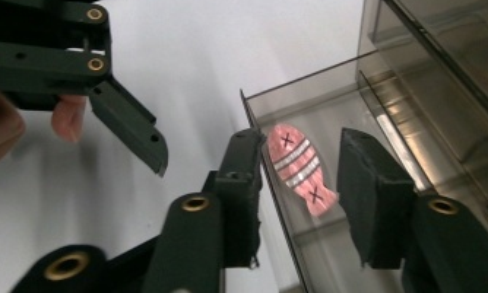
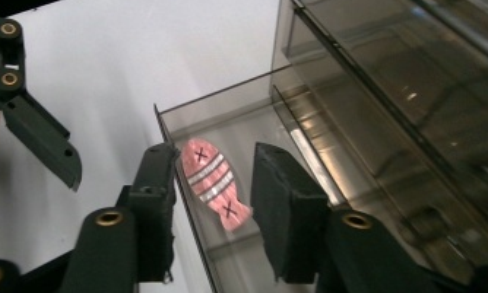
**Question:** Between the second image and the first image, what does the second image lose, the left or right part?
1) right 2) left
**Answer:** 2)

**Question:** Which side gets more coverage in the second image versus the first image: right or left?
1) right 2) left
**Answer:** 1)

